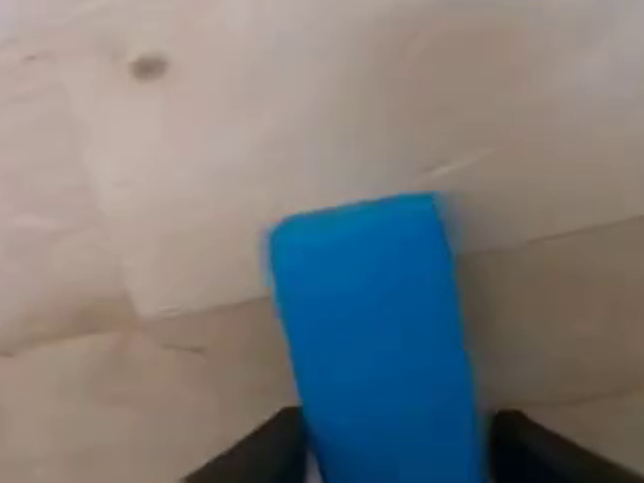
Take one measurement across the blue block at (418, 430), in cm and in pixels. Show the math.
Physical span ≈ 2.2 cm
Opposite edges: (316, 449), (478, 420)
Apparent span = √((478 - 316)² + (449 - 420)²) = 165 px
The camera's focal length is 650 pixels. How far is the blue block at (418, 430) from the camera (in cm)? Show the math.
Distance = focal length · physical span / apparent span = 650 · 2.2 / 165 = 8.7 cm
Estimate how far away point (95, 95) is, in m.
0.090
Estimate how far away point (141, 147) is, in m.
0.091
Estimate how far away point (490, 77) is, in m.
0.081
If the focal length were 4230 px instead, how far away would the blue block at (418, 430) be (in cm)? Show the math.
Distance = focal length · physical span / apparent span = 4230 · 2.2 / 165 = 56.4 cm
